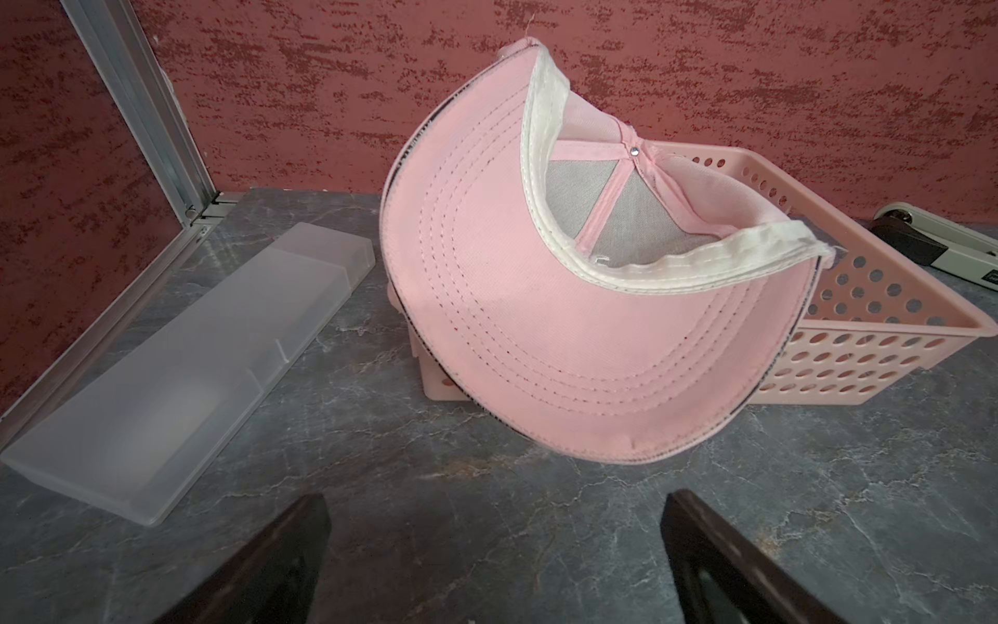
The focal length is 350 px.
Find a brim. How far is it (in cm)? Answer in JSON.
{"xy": [615, 373], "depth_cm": 14.1}
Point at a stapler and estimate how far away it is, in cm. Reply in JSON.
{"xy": [906, 222], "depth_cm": 42.9}
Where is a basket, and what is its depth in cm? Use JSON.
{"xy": [871, 352], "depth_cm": 21.4}
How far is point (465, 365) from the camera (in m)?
0.145
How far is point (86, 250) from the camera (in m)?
0.297
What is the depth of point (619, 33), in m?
0.348
